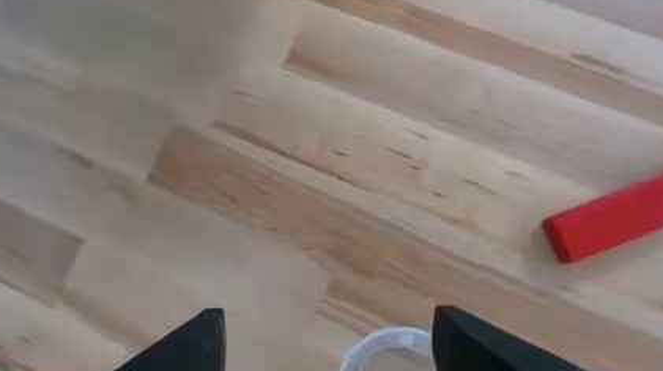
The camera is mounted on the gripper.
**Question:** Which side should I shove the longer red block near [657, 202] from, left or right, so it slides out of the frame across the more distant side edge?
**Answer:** Right.

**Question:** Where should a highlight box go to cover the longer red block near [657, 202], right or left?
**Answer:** Right.

